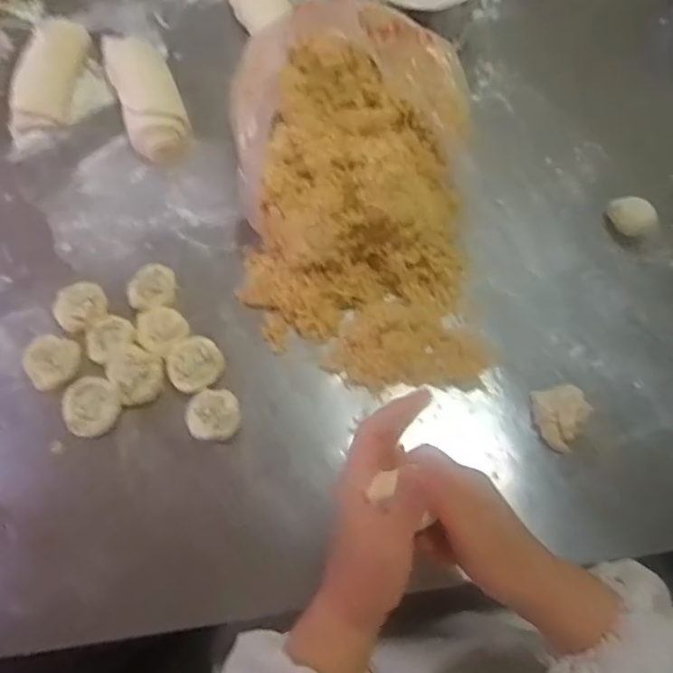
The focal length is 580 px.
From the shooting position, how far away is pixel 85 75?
74.7 centimetres

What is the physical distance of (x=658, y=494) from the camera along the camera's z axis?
519mm

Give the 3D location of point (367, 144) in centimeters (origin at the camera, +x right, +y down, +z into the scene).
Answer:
(2.9, -18.0, 54.8)

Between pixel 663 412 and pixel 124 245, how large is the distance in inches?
22.68

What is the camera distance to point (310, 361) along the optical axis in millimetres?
579

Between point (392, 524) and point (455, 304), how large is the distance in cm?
30.3

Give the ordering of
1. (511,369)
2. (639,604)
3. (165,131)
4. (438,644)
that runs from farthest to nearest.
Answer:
(165,131) > (511,369) > (438,644) > (639,604)

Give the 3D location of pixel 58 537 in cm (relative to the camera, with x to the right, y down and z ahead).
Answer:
(-24.8, 18.0, 52.2)

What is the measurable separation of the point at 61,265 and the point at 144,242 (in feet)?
0.296

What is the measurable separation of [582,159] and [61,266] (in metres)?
0.595

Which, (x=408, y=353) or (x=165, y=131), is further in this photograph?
(x=165, y=131)

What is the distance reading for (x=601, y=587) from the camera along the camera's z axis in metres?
0.372

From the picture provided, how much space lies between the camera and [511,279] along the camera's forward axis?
2.014ft

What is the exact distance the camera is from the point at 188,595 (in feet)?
1.641

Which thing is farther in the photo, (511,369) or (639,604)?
(511,369)

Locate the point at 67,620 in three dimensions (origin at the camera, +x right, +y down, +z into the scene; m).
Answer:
(-0.225, 0.237, 0.489)

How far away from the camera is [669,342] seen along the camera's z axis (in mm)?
580

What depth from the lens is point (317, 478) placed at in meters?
0.526

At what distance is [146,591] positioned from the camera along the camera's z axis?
19.78 inches

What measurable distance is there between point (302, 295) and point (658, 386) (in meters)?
0.355

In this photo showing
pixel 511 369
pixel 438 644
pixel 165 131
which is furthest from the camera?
pixel 165 131

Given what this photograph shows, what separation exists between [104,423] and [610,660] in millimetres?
444
